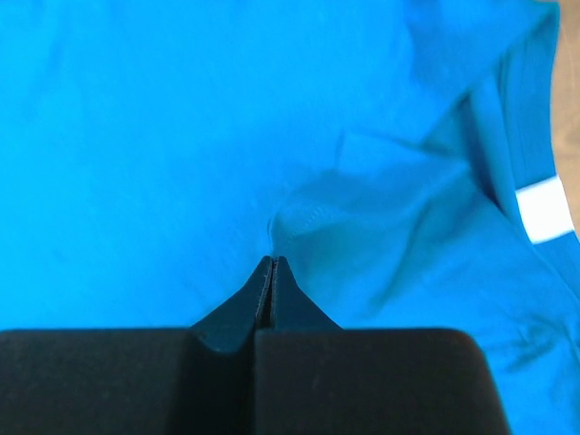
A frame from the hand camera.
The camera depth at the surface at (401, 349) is 3.3 cm.
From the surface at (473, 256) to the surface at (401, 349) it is 15.7 cm.
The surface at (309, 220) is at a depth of 18.8 cm.
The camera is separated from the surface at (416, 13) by 16.1 cm.
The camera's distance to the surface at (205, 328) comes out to 8.1 cm.
